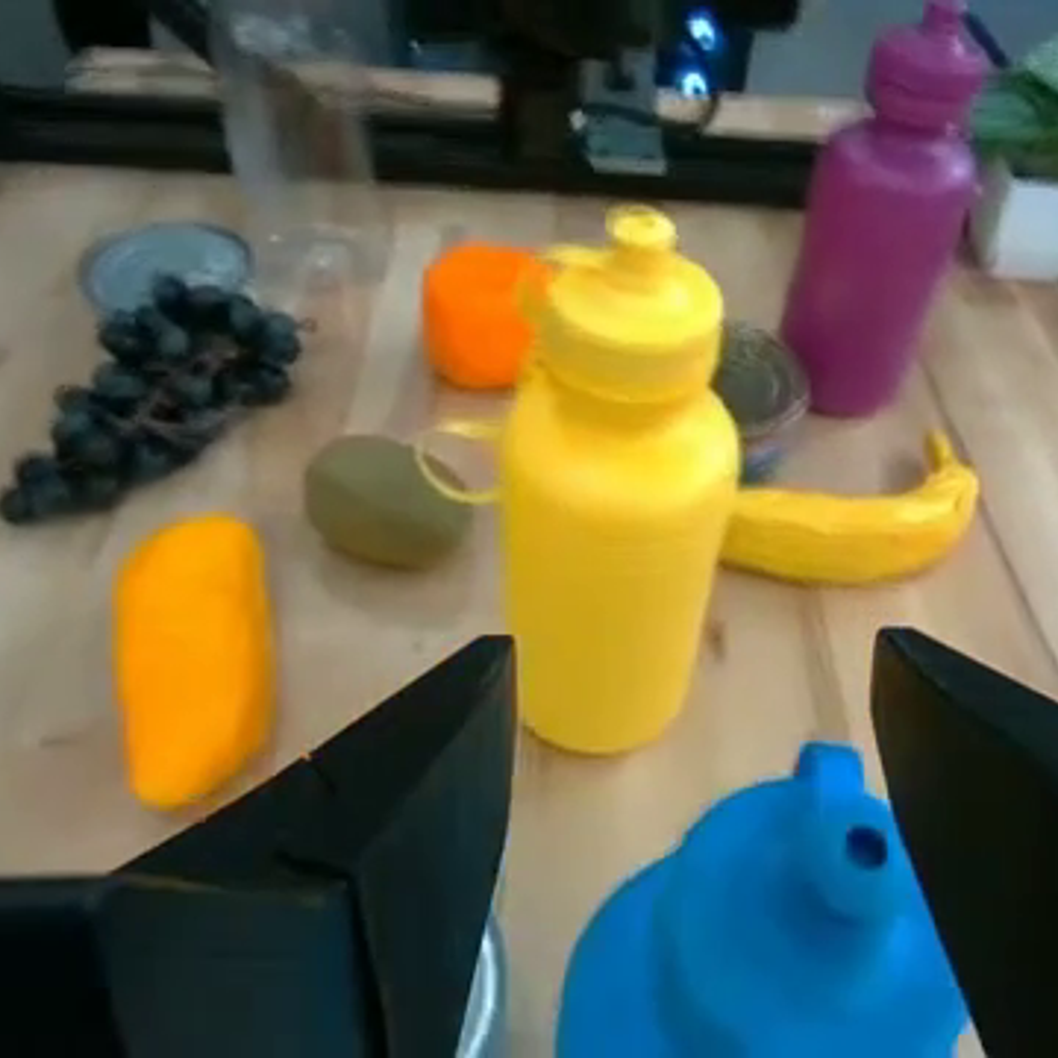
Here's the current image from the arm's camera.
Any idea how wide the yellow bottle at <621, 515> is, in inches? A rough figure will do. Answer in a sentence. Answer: Measured across, the yellow bottle at <621, 515> comes to 3 inches.
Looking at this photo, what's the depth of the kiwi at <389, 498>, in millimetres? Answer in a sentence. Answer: In camera coordinates, the kiwi at <389, 498> has a depth of 382 millimetres.
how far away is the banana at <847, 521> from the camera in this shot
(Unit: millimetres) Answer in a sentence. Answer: From the viewpoint of this photo, the banana at <847, 521> is 403 millimetres away.
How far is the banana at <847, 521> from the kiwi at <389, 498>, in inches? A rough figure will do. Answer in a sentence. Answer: Taking depth into account, the banana at <847, 521> and the kiwi at <389, 498> are 7 inches apart.
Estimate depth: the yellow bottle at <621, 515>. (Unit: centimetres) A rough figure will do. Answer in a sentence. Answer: Looking through the camera, the yellow bottle at <621, 515> is about 27 centimetres away.
